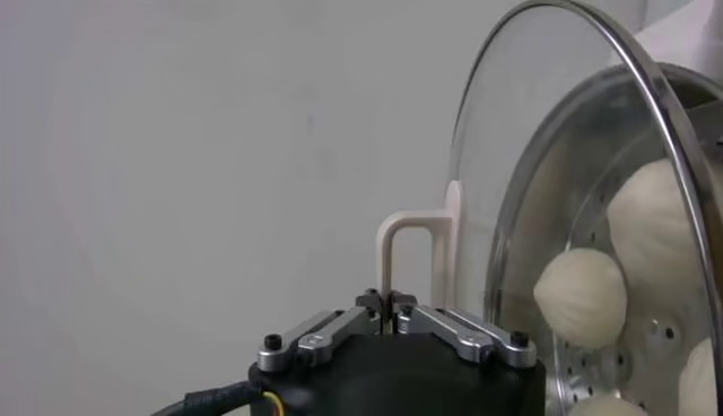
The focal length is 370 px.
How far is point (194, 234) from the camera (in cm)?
55.3
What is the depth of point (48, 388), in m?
0.564
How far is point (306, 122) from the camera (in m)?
0.542
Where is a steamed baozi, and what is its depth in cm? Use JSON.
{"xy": [581, 296], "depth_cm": 27.9}
